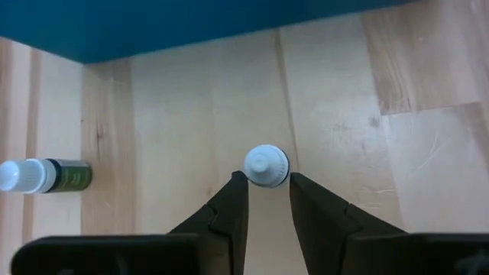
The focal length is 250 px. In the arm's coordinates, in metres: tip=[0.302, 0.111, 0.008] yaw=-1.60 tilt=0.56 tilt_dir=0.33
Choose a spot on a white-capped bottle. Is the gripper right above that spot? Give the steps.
White-capped bottle: pixel (266, 166)
Spot straight below the gripper: (269, 181)
Gap right in the image ≈ 0.000 m
Gap up in the image ≈ 0.006 m
Image right, in the arm's axes = (cos(yaw), sin(yaw)) = (cos(-1.60), sin(-1.60)) = (-0.029, -1.000)
Image up, in the arm's axes = (-sin(yaw), cos(yaw)) = (1.000, -0.029)
Move = gap right × image right + gap up × image up = 0.000 × (-0.029, -1.000) + 0.006 × (1.000, -0.029) = (0.006, 0.000) m
Goal = tip + move = (0.302, 0.111) + (0.006, 0.000) = (0.308, 0.111) m
Length of the move = √(0.006² + 0.000²) = 0.006 m
Lined up (within 0.02 m)? 0.006 < 0.02, so yes
